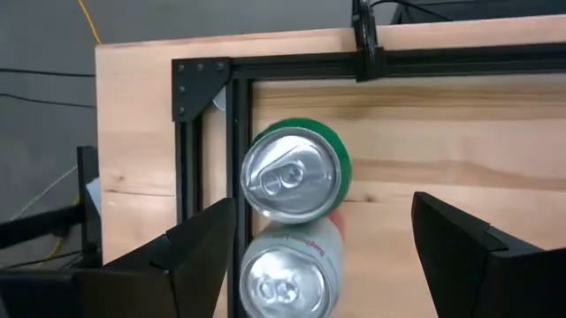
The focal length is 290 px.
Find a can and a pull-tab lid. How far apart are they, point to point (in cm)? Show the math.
Can: at (295, 176), depth ≈ 15.7 cm
Pull-tab lid: at (284, 286), depth ≈ 16.5 cm
Difference in the image plane ≈ 6.5 cm
Depth difference = 16.5 − 15.7 = 0.8 cm
Straight-line distance = √(difference in the image plane² + depth difference²) = √(6.5² + 0.8²) = 6.5 cm
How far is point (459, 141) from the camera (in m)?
0.246
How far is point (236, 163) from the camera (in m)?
0.286
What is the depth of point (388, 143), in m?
0.259
